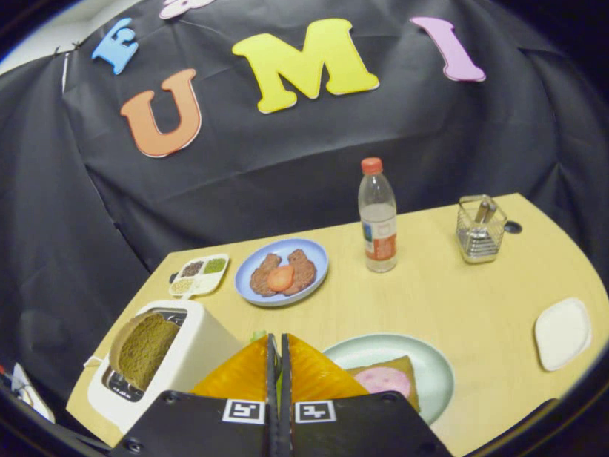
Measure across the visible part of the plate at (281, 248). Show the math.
Actual span ≈ 21.2 cm
Edge pixels: (238, 293), (326, 253)
Span in the image = √((326 − 238)² + (293 − 253)²) = 97 px
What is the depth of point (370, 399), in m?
0.061
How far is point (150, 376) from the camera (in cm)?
15.9
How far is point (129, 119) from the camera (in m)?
0.639
